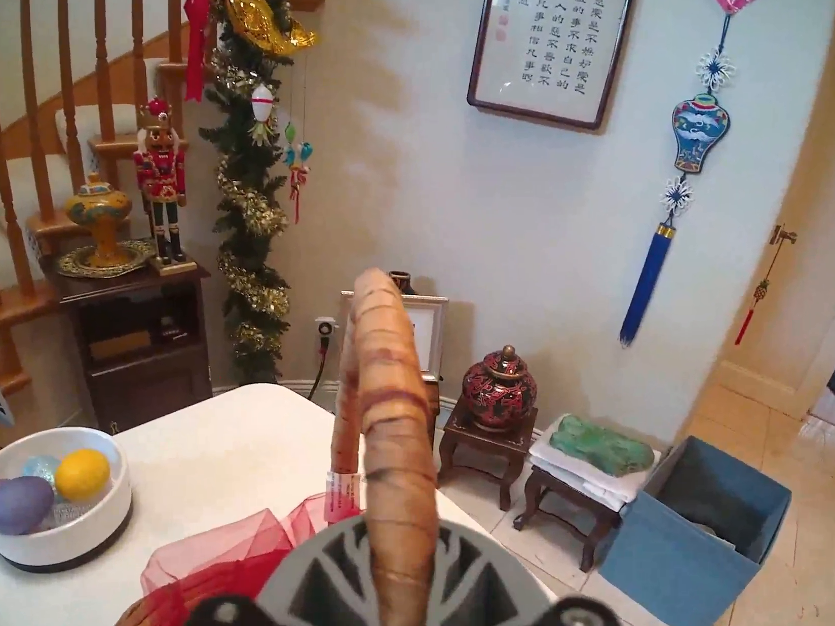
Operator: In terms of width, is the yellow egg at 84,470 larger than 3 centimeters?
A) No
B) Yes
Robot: B) Yes
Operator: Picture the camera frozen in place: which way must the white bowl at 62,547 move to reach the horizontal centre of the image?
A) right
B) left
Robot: A) right
